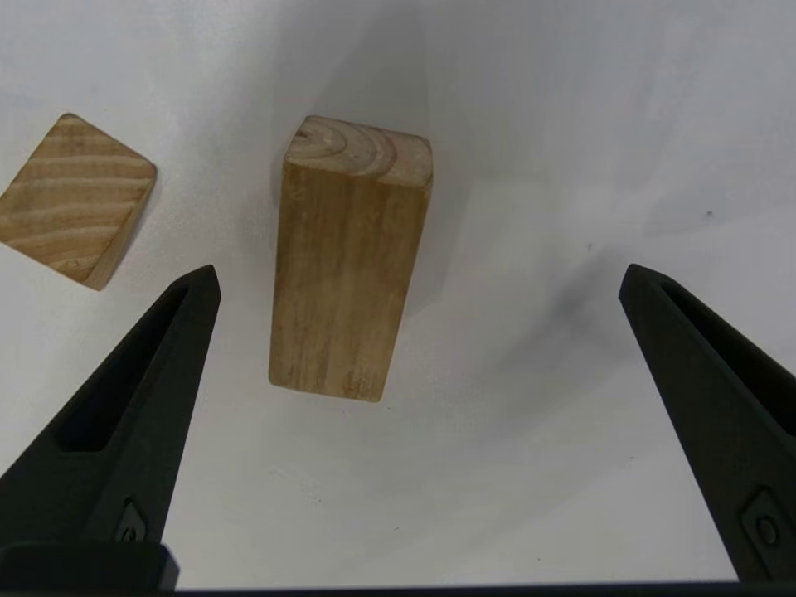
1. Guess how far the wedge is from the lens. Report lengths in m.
Looks like 0.128 m.
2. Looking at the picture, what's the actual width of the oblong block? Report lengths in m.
My estimate is 0.029 m.
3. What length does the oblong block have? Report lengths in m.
close to 0.065 m
